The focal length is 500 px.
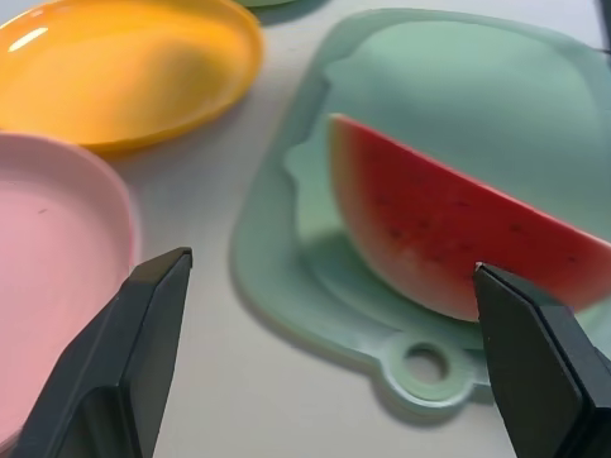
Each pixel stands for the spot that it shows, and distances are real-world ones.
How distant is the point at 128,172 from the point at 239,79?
0.10 meters

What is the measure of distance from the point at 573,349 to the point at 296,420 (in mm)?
124

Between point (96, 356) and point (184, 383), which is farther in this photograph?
point (184, 383)

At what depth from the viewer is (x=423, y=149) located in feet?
0.99

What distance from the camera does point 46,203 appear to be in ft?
0.83

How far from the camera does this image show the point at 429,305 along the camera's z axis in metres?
0.21

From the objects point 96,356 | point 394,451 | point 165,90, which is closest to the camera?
point 96,356

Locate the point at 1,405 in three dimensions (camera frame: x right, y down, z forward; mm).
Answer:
(-119, 69, 189)

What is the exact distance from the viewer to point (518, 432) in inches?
3.93

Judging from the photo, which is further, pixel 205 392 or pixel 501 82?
pixel 501 82

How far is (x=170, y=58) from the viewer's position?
1.176 ft

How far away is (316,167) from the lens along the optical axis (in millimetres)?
284

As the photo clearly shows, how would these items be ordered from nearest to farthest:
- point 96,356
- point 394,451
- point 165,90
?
point 96,356 → point 394,451 → point 165,90

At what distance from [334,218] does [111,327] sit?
174mm

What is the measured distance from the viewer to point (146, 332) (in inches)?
3.59

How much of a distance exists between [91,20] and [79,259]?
236 millimetres

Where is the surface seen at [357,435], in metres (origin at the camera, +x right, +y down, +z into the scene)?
(0.019, 0.077, 0.184)

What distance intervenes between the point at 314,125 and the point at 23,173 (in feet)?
0.55

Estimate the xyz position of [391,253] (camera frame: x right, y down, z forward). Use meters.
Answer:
(0.035, 0.010, 0.209)

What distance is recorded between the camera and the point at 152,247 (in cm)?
24.7

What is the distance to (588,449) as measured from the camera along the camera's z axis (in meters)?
0.08

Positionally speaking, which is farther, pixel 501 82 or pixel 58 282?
pixel 501 82
